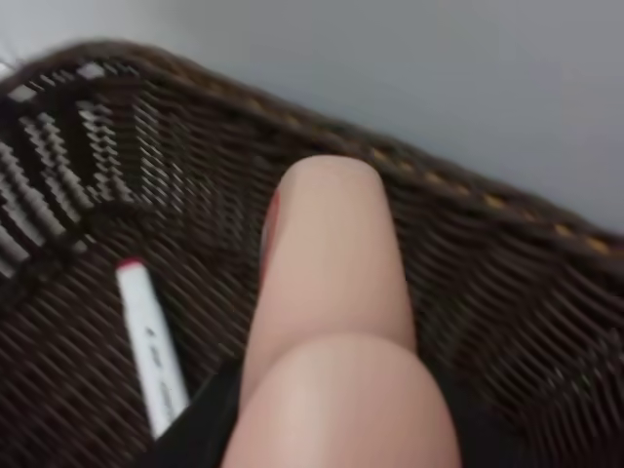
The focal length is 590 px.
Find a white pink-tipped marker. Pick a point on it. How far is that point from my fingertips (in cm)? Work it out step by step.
Where the fingertips would meet: pixel (333, 389), depth ≈ 12.0 cm
White pink-tipped marker: pixel (150, 346), depth ≈ 24.8 cm
Ahead = object depth − fingertip depth = 24.8 − 12.0 = 12.8 cm
Right of the fingertips ≈ -7.2 cm
Down from the fingertips ≈ 1.5 cm
Distance = √(ahead² + right² + down²) = √(12.8² + (-7.2)² + 1.5²) = 14.8 cm
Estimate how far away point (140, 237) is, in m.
0.304
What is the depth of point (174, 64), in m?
0.255
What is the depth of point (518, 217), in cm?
19.3
